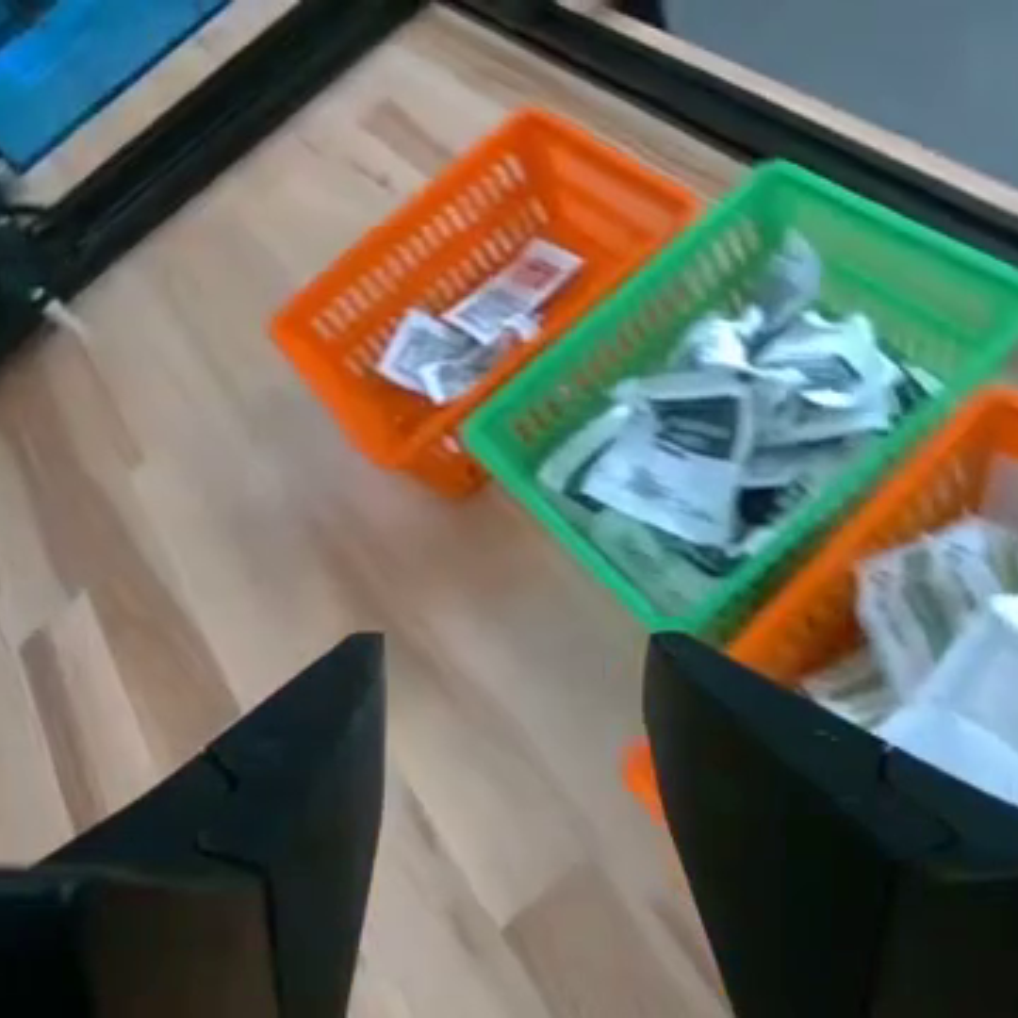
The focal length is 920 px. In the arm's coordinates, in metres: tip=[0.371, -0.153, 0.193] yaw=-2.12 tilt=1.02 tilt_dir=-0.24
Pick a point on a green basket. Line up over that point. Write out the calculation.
Green basket: at (762, 397)
Going straight down, the gripper lands at: (794, 927)
Offset right in the picture ≈ 0.028 m, after correcting for the viewing angle (in raw pixels, the point is left of the landing spot)
Offset up in the picture ≈ 0.133 m
Picture right, in the arm's axes = (cos(yaw), sin(yaw)) = (cos(-2.12), sin(-2.12)) = (-0.522, -0.853)
Picture up, in the arm's axes = (-sin(yaw), cos(yaw)) = (0.853, -0.522)
Move = offset right · picture right + offset up · picture up = 0.028 · (-0.522, -0.853) + 0.133 · (0.853, -0.522) = (0.099, -0.093) m
Goal = tip + move = (0.371, -0.153) + (0.099, -0.093) = (0.470, -0.246) m
Length of the move = √(0.099² + (-0.093)²) = 0.136 m
Lined up already (within 0.02 m)? 0.136 ≥ 0.02, so no
